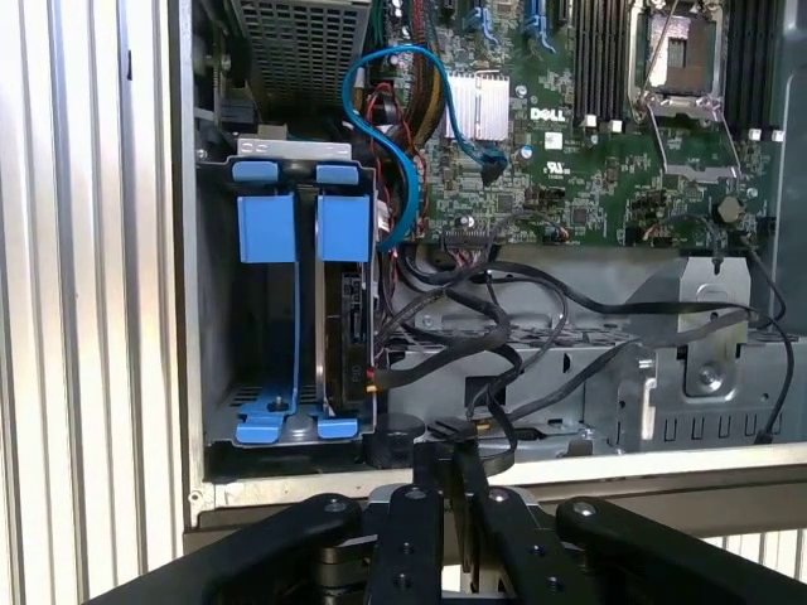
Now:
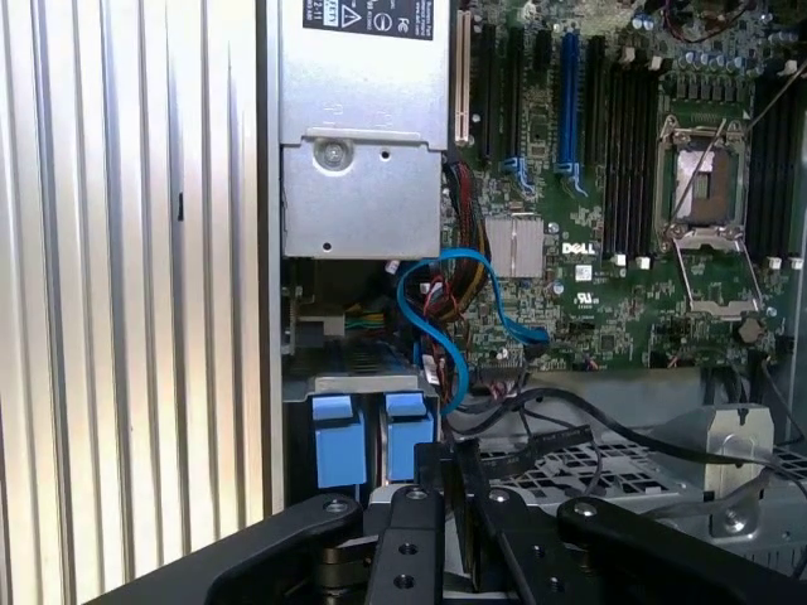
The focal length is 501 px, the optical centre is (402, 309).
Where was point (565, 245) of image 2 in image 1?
[534, 110]
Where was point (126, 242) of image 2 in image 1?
[71, 92]
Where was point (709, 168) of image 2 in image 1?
[684, 35]
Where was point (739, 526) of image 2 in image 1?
[715, 384]
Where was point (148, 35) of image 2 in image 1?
out of view
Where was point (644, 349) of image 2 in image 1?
[619, 226]
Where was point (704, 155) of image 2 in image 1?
[679, 21]
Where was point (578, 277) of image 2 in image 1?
[547, 145]
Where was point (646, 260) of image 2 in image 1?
[618, 123]
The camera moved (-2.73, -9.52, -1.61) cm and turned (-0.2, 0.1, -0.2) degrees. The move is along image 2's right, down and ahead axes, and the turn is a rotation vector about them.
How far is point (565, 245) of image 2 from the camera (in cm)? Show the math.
Same point in image 1: (534, 110)
Lens distortion: small
Corrected for the turn = (534, 110) rotated by (0.2, -0.1, 0.2) degrees = (534, 109)
Parallax in y = 109 - 245 = -136 px
Pixels from centre = 109 - 309 = -200 px
Depth = (focal length × move down - pixels from centre × move ahead) / parallax = (501 × (-9.52) - (-200) × (-1.61)) / (-136) = (-4769.52 - 322) / (-136) = -5091.52 / (-136) = 37.4 cm
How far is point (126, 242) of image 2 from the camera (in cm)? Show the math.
Same point in image 1: (71, 92)
Lens distortion: small
Corrected for the turn = (71, 92) rotated by (0.2, -0.1, 0.2) degrees = (70, 89)
Parallax in y = 89 - 242 = -153 px
Pixels from centre = 89 - 309 = -220 px
Depth = (focal length × move down - pixels from centre × move ahead) / parallax = (501 × (-9.52) - (-220) × (-1.61)) / (-153) = (-4769.52 - 354.2) / (-153) = -5123.72 / (-153) = 33.5 cm
